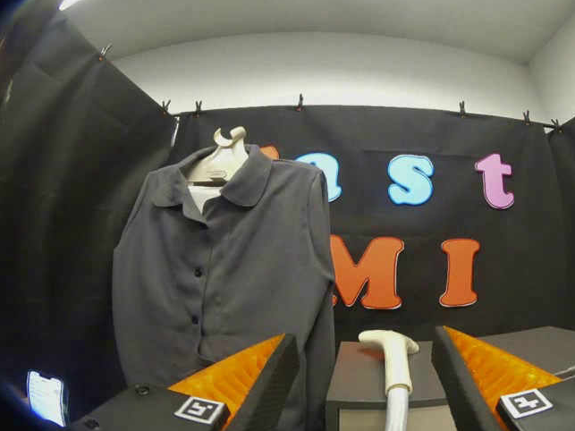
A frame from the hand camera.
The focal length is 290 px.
The range from the camera to the cabinet at (545, 347) is 34.5 centimeters.
The Euclidean distance from the shirt at (223, 275) to the cabinet at (545, 347) measures 64.5 centimeters.
The shirt at (223, 275) sits 51.2 centimeters from the camera.
Measured from the camera, pixel (337, 316) is 109.1 centimeters away.
The distance between the lens and pixel (460, 181) is 110.4 centimeters.
